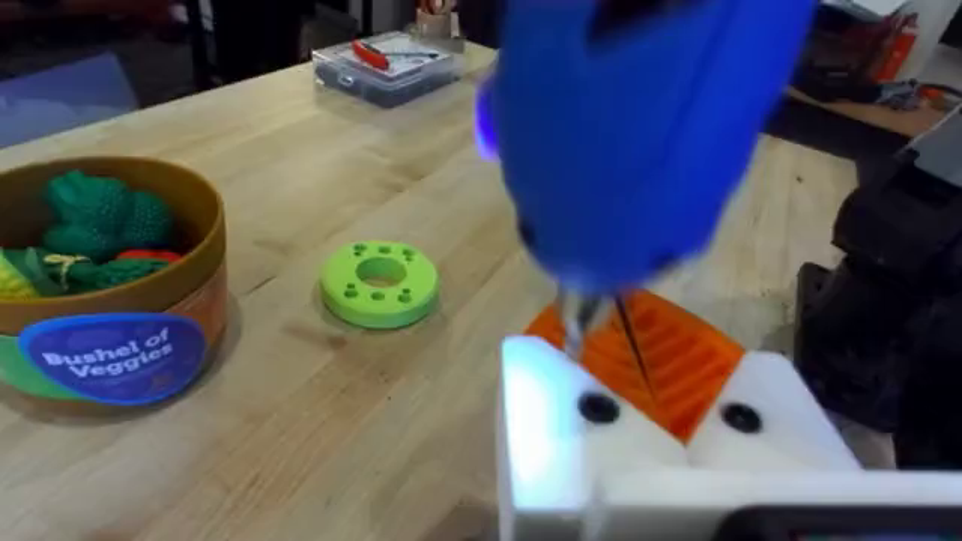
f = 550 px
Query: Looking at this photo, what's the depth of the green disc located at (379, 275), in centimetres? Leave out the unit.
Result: 43.1
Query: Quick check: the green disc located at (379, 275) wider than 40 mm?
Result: yes
